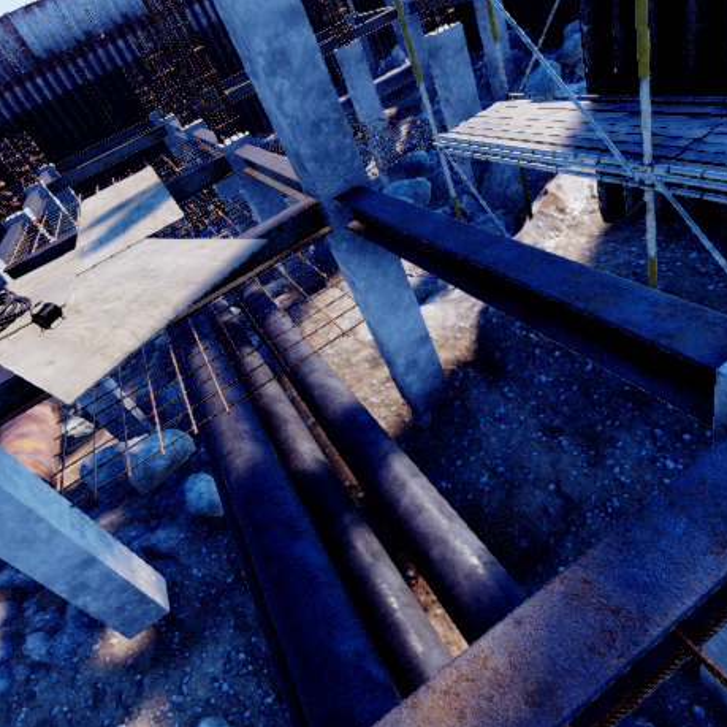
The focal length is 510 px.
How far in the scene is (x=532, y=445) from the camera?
648cm

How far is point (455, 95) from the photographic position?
10.9 meters

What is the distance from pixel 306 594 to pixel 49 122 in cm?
2751

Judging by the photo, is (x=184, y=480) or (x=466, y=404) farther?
(x=184, y=480)

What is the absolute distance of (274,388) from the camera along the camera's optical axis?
8231 mm

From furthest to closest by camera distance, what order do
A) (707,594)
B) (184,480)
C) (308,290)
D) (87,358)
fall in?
1. (308,290)
2. (184,480)
3. (87,358)
4. (707,594)

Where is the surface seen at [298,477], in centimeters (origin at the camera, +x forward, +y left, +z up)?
(640, 80, -142)

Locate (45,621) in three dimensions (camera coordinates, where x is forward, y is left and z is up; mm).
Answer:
(8092, 4912, -3988)

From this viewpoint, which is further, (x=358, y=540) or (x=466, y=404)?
(x=466, y=404)

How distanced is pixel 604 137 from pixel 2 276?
9514 mm

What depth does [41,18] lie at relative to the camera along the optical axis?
23973 millimetres

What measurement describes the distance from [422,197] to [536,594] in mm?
14073

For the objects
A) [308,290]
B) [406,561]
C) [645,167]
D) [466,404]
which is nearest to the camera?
[645,167]

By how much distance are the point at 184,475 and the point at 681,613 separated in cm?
960

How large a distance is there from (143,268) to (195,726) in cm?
561

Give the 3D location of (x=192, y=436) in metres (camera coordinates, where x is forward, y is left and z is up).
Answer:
(11.17, 3.70, -1.57)

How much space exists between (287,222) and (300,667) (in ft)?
14.2

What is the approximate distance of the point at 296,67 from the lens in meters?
4.84

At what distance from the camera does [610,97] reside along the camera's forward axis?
6.69 metres

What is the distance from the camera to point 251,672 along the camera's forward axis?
6.94 metres

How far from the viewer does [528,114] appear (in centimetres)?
752

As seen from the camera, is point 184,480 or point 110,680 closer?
point 110,680

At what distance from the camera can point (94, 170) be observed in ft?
57.2
